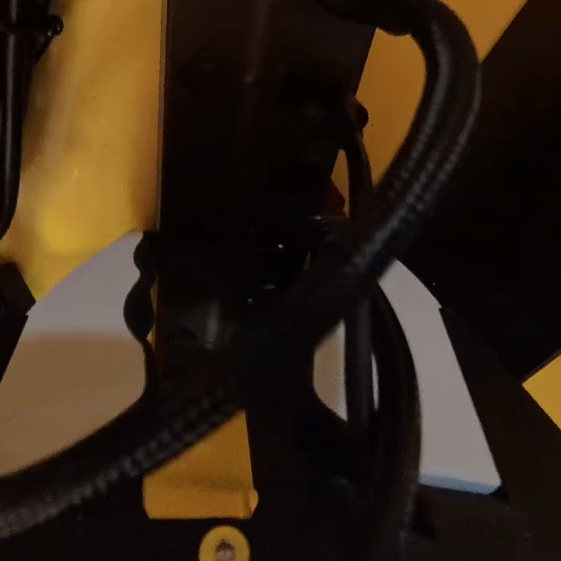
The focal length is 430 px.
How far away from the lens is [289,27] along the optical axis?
8.9 centimetres

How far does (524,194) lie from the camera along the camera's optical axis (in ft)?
0.347

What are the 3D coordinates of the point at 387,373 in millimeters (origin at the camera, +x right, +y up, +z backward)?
(18, -16, -82)

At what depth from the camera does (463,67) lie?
50mm

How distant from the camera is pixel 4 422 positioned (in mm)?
66

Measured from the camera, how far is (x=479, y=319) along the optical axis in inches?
4.33

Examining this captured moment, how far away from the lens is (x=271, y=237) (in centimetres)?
12.3

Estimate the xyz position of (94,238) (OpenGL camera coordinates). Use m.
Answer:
(-0.063, 0.015, -0.137)

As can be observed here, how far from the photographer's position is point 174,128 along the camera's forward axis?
9.9 centimetres

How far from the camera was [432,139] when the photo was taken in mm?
50

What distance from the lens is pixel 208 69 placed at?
9.1cm

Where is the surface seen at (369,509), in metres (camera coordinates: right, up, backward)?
(0.011, -0.030, -0.060)
